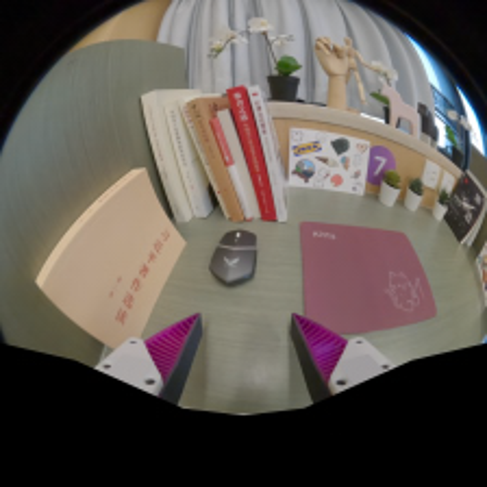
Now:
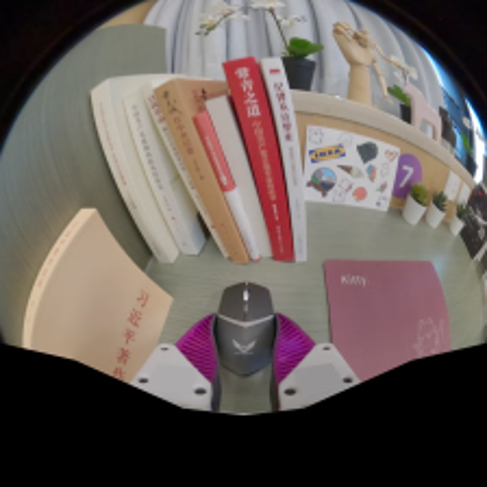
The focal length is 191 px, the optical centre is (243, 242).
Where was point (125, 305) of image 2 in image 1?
[153, 234]
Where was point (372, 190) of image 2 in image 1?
[347, 177]
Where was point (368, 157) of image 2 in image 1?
[341, 150]
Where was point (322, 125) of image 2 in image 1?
[302, 127]
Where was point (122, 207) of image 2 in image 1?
[156, 177]
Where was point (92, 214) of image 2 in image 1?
[142, 171]
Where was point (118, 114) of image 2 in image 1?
[161, 114]
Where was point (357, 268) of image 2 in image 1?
[327, 228]
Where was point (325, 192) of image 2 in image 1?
[306, 179]
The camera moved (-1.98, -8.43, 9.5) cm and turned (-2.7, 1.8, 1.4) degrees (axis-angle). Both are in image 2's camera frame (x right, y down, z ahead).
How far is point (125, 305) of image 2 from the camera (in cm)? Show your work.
Match in image 1: (153, 234)
Lens distortion: too large to triangulate
Depth ≈ 15.8 cm
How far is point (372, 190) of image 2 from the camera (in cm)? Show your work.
Match in image 1: (347, 177)
Lens distortion: too large to triangulate
Depth ≈ 31.7 cm
